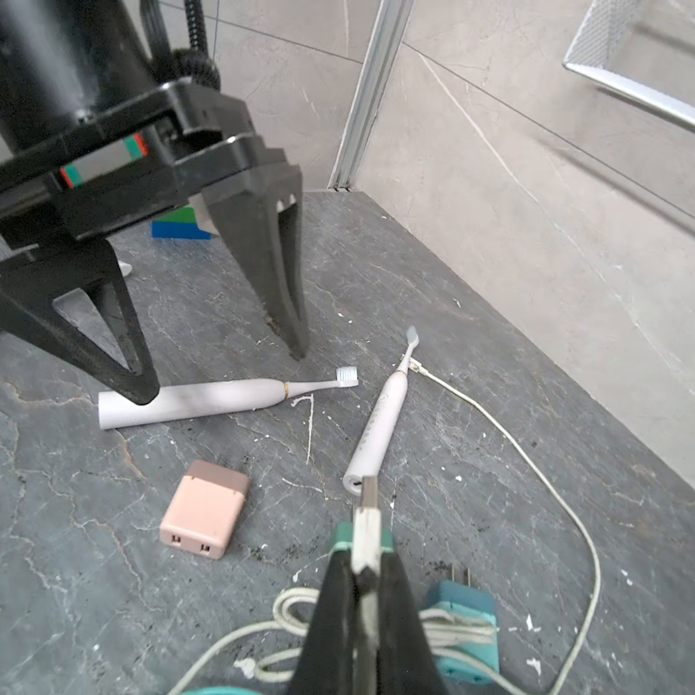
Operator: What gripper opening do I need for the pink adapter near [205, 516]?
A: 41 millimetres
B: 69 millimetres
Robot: A: 41 millimetres
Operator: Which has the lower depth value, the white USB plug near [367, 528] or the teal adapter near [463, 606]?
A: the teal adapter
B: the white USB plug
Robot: B: the white USB plug
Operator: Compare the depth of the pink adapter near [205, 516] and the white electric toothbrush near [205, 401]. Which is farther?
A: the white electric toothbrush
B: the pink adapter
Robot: A: the white electric toothbrush
